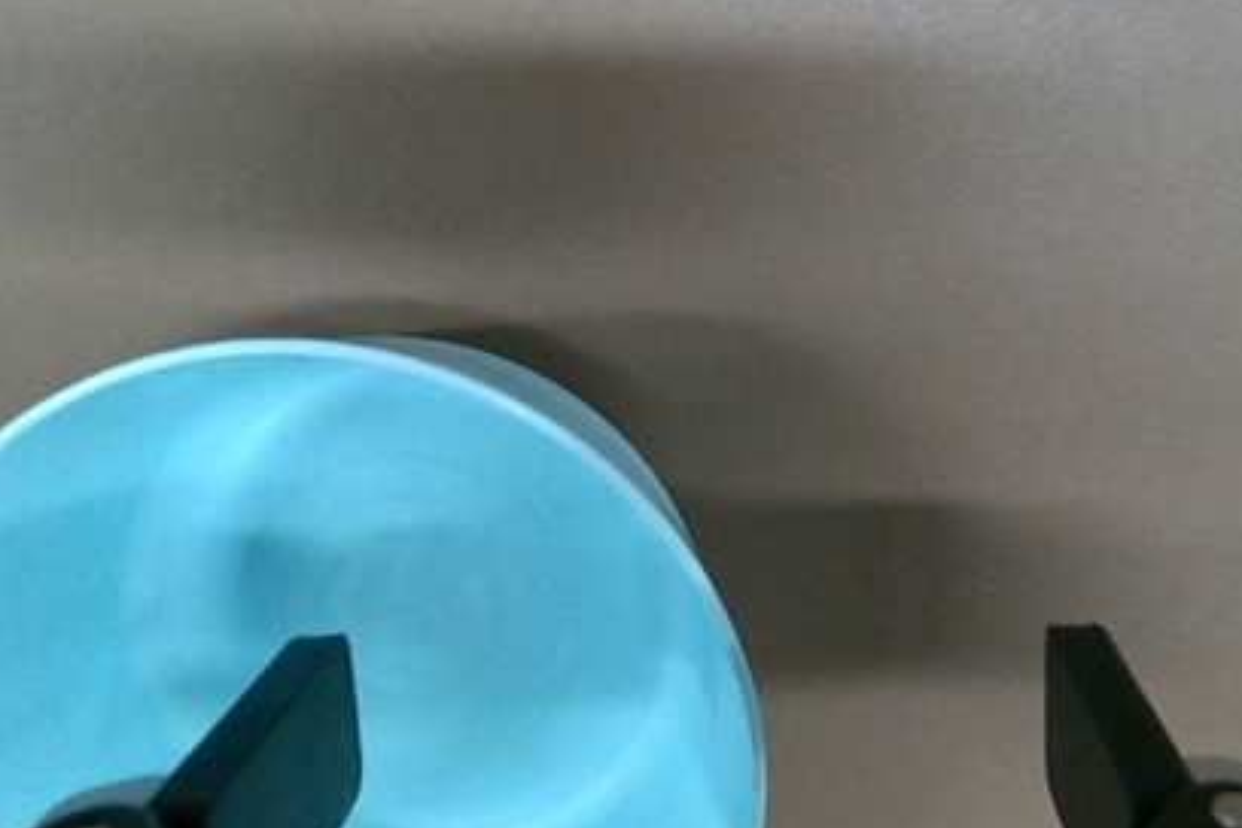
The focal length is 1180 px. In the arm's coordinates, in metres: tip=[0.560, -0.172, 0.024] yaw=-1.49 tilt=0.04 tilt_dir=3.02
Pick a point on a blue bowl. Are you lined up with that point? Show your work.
Blue bowl: at (217, 500)
Where the gripper would land: (718, 587)
Offset right in the picture ≈ -0.084 m
Offset up in the picture ≈ 0.015 m
Picture right, in the arm's axes = (cos(yaw), sin(yaw)) = (cos(-1.49), sin(-1.49)) = (0.081, -0.997)
Picture up, in the arm's axes = (-sin(yaw), cos(yaw)) = (0.997, 0.081)
Move = offset right × picture right + offset up × picture up = -0.084 × (0.081, -0.997) + 0.015 × (0.997, 0.081) = (0.008, 0.085) m
Goal = tip + move = (0.560, -0.172) + (0.008, 0.085) = (0.568, -0.087) m
Distance to move = √(0.008² + 0.085²) = 0.085 m
Lined up (within 0.02 m)? 0.085 ≥ 0.02, so no
